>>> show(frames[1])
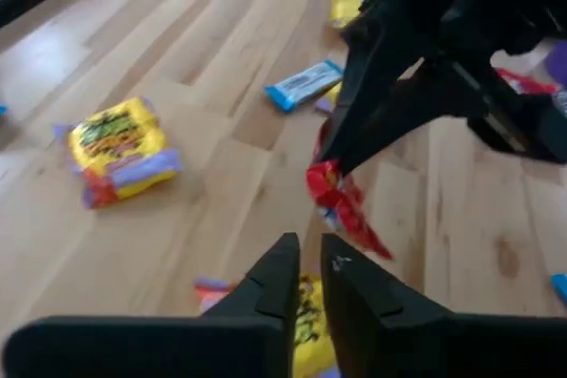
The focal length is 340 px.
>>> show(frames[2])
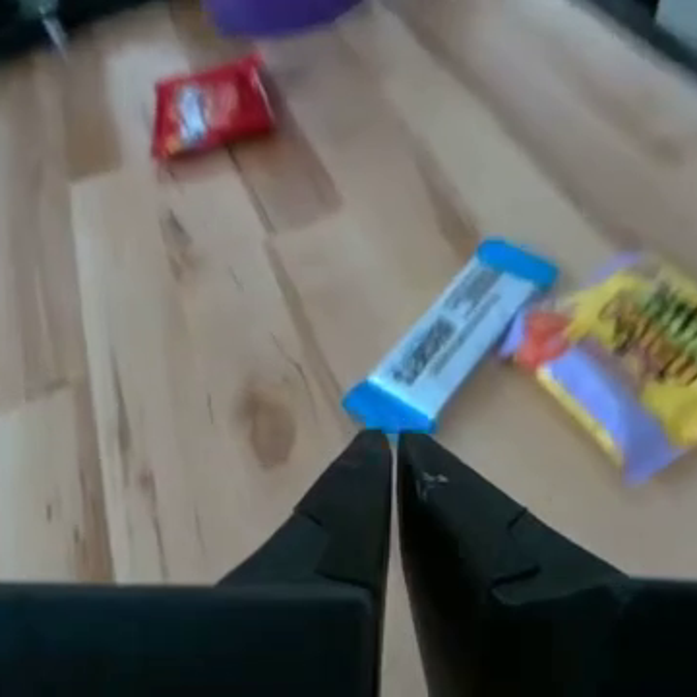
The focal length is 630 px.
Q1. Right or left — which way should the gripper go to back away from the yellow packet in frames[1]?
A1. Right

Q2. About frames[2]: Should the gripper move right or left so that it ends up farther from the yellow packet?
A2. Left

